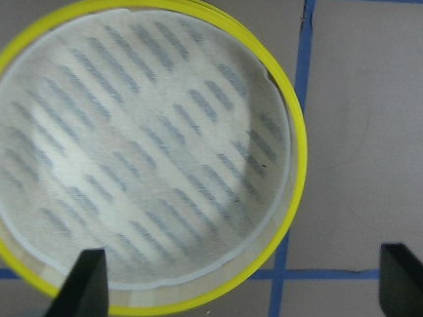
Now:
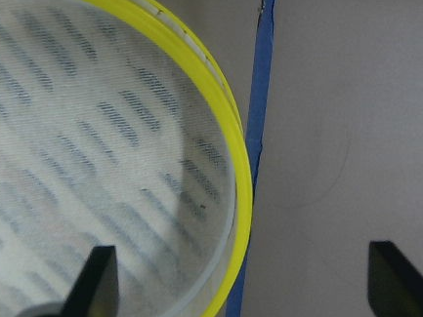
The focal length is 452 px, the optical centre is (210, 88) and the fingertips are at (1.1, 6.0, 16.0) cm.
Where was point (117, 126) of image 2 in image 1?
[202, 107]
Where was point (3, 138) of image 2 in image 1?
[118, 118]
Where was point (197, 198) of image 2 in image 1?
[260, 159]
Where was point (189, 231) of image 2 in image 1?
[253, 185]
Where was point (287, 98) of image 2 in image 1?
[322, 84]
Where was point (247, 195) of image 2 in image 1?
[303, 154]
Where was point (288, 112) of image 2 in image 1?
[323, 95]
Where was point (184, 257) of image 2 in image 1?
[249, 206]
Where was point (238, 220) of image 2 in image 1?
[297, 173]
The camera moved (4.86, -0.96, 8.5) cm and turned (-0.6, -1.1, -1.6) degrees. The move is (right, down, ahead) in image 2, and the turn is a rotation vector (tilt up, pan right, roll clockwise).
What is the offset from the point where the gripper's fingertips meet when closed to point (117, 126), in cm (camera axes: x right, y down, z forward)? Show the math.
In image 1: (202, 107)
Lens distortion: small
Corrected for the turn = (202, 107) rotated by (0.6, 1.1, 1.6) degrees = (210, 102)
Parallax in x = 210 - 117 = 93 px
Pixels from centre = 210 - 210 = 0 px
Depth = (focal length * move right - pixels from centre * move ahead) / parallax = (452 * 4.86 - 0 * 8.5) / 93 = (2196.72 - 0) / 93 = 2196.72 / 93 = 23.6 cm
Right of the camera = (x - centre x) * depth / focal length = (117 - 210) * 23.6 / 452 = -4.9 cm
Down from the camera = (y - centre y) * depth / focal length = (126 - 88) * 23.6 / 452 = 2.0 cm
Offset = (right, down, depth) - fingertips = (-4.9, 2.0, 23.6) - (1.1, 6.0, 16.0) = (-6.0, -4.0, 7.6) cm
If I closed now, would that point be between the fingertips? no
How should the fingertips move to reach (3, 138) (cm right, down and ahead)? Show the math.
In image 1: (118, 118)
Lens distortion: small
Corrected for the turn = (118, 118) rotated by (0.6, 1.1, 1.6) degrees = (126, 111)
Parallax in x = 126 - 3 = 123 px
Pixels from centre = 126 - 210 = -84 px
Depth = (focal length * move right - pixels from centre * move ahead) / parallax = (452 * 4.86 - (-84) * 8.5) / 123 = (2196.72 - (-714)) / 123 = 2910.72 / 123 = 23.7 cm
Right of the camera = (x - centre x) * depth / focal length = (3 - 210) * 23.7 / 452 = -10.9 cm
Down from the camera = (y - centre y) * depth / focal length = (138 - 88) * 23.7 / 452 = 2.6 cm
Offset = (right, down, depth) - fingertips = (-10.9, 2.6, 23.7) - (1.1, 6.0, 16.0) = (-12.0, -3.4, 7.7) cm
If I closed now, would that point be between the fingertips? no
